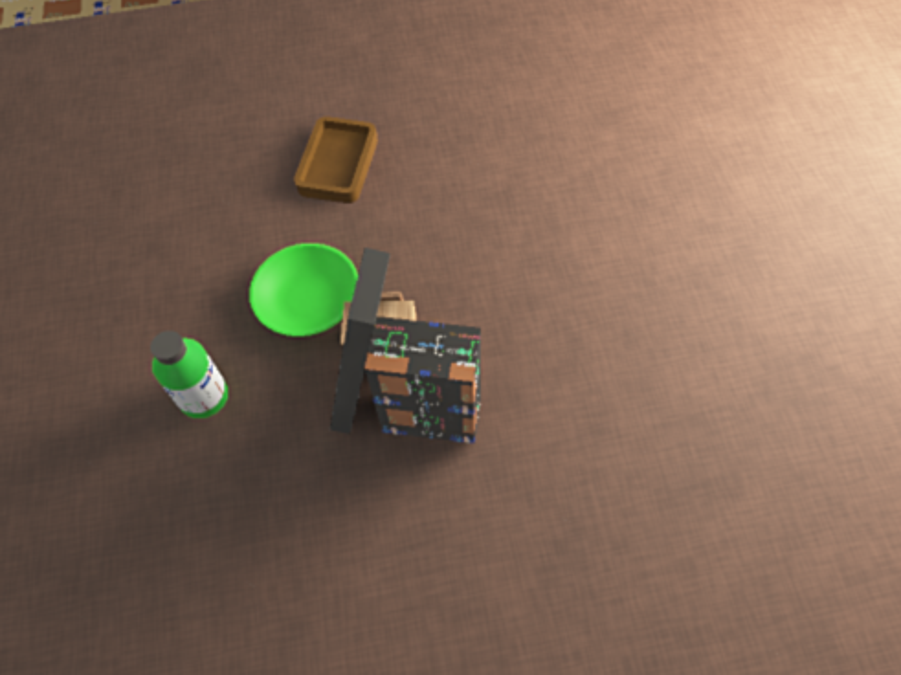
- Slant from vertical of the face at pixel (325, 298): 89 degrees
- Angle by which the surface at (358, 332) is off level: 90 degrees
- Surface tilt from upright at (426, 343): 90 degrees
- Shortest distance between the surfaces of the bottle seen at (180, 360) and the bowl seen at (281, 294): 70 mm
